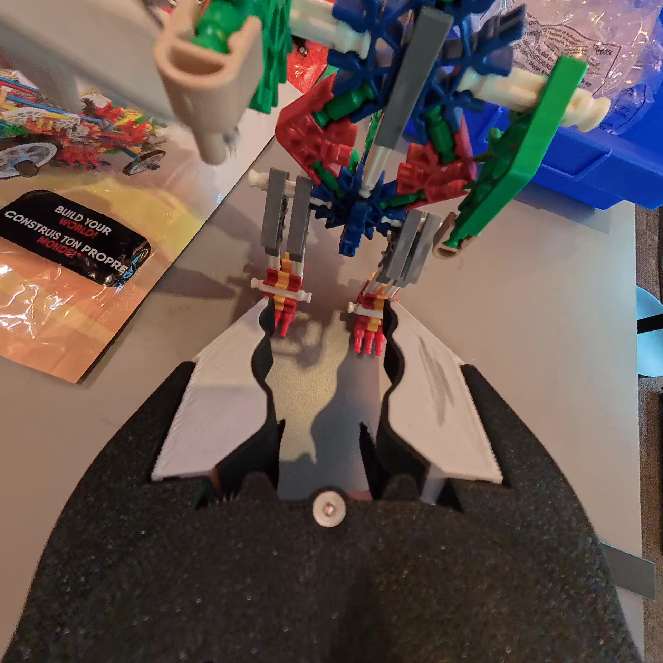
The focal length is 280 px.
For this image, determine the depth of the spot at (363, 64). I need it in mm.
From the lens, the spot at (363, 64) is about 63 millimeters away.

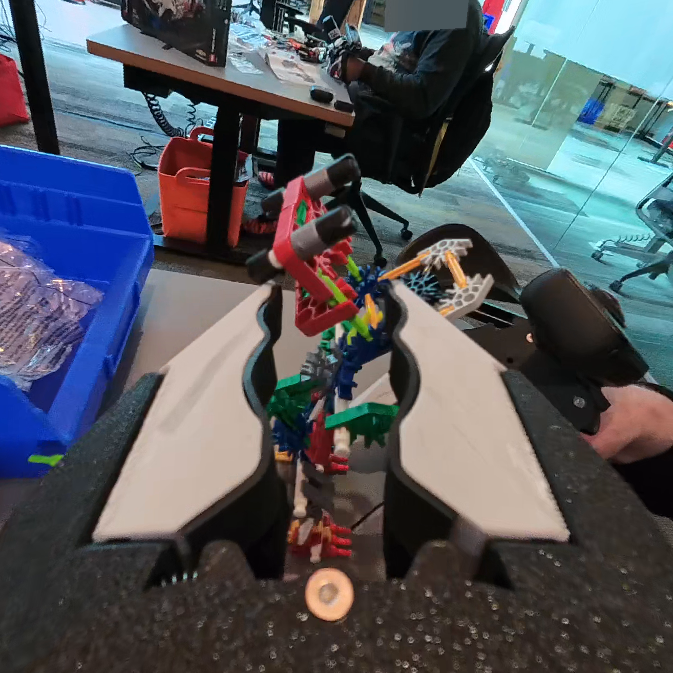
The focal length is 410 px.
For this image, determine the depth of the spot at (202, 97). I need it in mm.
From the lens, the spot at (202, 97) is about 1222 millimeters away.

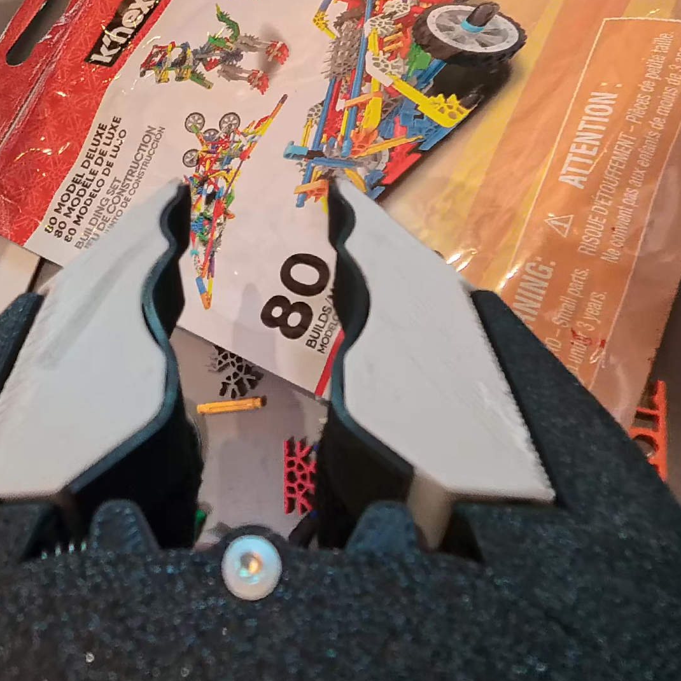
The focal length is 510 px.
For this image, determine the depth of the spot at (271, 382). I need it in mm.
From the lens, the spot at (271, 382) is about 196 millimeters away.

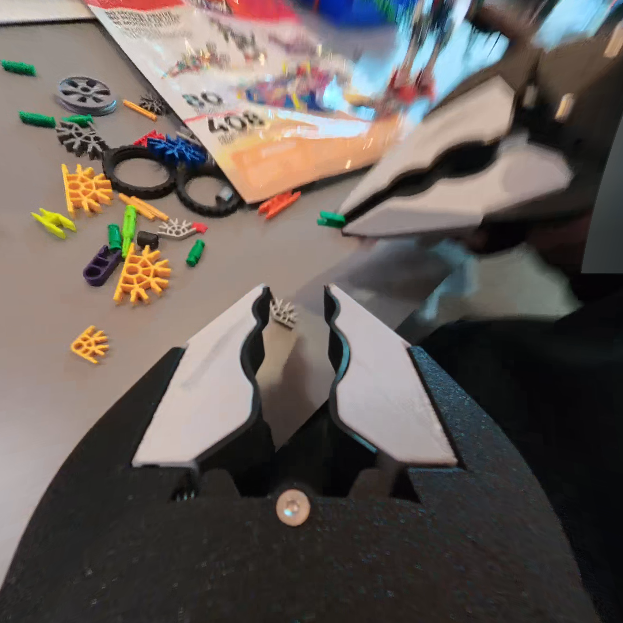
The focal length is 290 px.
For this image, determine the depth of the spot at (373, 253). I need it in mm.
From the lens, the spot at (373, 253) is about 231 millimeters away.

